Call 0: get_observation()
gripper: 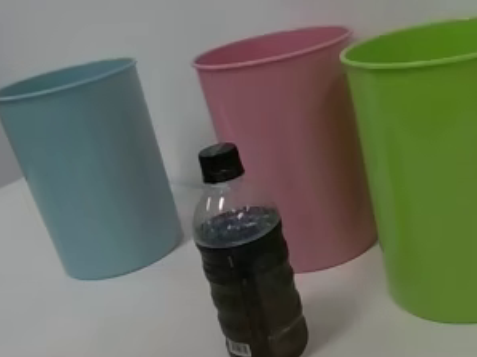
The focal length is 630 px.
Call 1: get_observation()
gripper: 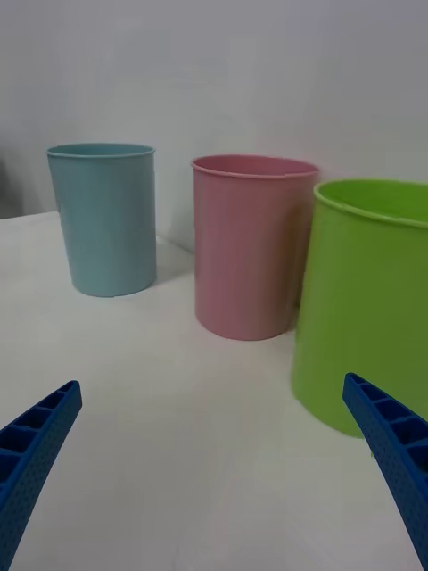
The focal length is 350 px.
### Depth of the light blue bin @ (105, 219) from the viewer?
Approx. 0.514 metres

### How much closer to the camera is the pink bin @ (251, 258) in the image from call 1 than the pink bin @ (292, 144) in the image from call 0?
0.168 metres

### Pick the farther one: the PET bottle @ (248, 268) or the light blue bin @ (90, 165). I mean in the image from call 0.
The light blue bin

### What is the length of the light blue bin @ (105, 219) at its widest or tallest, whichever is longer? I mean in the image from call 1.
Approx. 0.269 metres

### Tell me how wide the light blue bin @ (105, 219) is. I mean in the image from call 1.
Approx. 0.144 metres

